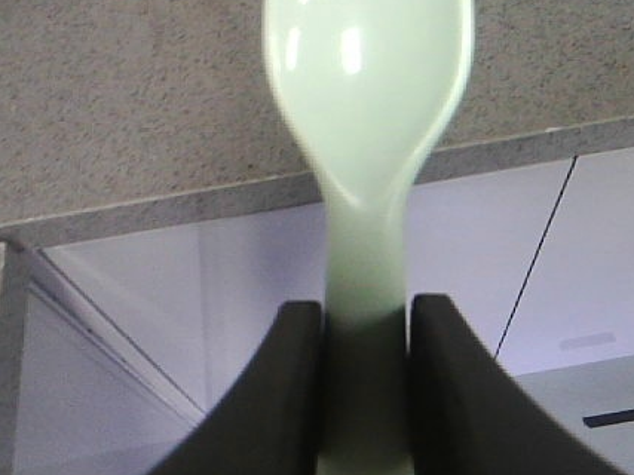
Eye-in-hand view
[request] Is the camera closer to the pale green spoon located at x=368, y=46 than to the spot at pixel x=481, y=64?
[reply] Yes.
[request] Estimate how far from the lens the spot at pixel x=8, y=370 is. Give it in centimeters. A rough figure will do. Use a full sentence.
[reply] Looking through the camera, the spot at pixel x=8, y=370 is about 46 cm away.
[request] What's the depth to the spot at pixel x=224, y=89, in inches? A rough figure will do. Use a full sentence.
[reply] The distance between the lens and the spot at pixel x=224, y=89 is 20 in.
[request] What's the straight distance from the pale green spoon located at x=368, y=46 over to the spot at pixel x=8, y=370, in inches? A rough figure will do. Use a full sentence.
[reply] The pale green spoon located at x=368, y=46 and the spot at pixel x=8, y=370 are 15 in apart.
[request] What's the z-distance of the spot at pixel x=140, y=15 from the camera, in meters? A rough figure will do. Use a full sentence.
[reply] The range from the camera to the spot at pixel x=140, y=15 is 0.54 m.
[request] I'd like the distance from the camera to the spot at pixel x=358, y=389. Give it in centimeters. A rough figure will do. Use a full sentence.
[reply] Looking through the camera, the spot at pixel x=358, y=389 is about 11 cm away.
